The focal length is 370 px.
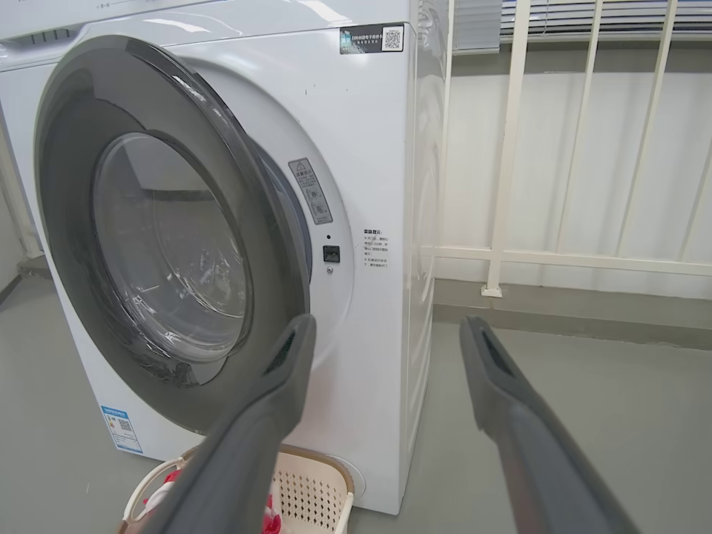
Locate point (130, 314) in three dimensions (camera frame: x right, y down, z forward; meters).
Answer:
(-0.358, 0.077, 0.585)

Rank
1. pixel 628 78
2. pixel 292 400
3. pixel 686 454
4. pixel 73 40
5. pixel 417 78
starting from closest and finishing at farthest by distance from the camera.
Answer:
pixel 292 400, pixel 417 78, pixel 73 40, pixel 686 454, pixel 628 78

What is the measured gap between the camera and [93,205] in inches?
21.65

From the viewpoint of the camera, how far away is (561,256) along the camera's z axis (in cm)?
128.0

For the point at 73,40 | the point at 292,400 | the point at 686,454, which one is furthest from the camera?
the point at 686,454

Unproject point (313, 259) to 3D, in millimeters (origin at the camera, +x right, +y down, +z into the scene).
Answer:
(-59, -10, 498)

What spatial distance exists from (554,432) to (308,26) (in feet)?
1.47

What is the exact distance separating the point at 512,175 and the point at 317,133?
39.19 inches

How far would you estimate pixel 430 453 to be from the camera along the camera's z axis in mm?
735

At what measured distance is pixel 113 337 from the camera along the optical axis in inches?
23.15

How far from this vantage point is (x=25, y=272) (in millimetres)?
1882

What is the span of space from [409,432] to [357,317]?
0.990ft

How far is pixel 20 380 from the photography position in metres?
1.08

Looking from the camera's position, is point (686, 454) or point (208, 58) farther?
point (686, 454)

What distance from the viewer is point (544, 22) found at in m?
1.18

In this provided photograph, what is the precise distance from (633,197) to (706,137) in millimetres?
302

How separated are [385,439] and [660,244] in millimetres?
1302

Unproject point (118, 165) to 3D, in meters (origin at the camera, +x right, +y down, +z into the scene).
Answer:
(-0.328, -0.138, 0.524)

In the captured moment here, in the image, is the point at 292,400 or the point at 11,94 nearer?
the point at 292,400

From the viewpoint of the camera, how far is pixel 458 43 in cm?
126.4

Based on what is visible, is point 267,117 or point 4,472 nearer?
point 267,117

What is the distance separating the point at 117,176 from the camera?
537mm

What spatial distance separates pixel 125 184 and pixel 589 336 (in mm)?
1333
